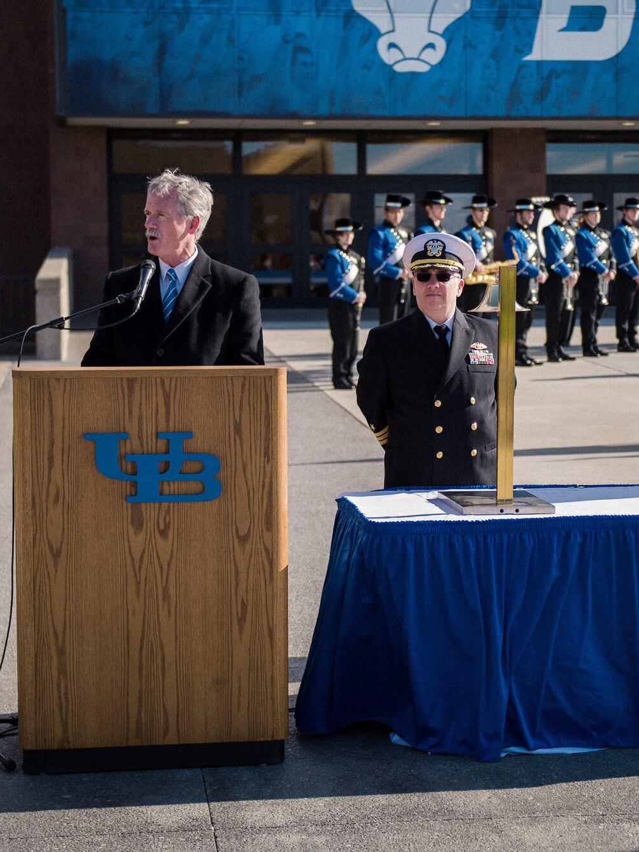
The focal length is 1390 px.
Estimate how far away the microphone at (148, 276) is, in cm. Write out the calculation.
Opposite edges: (140, 263), (140, 309)
Actual size parallel to the image plane ~ 15.4 cm
Size in pixels = 309 - 263 = 46 px
Depth = focal length * actual size / size in pixels = 1390 * 15.4 / 46 = 465.3 cm
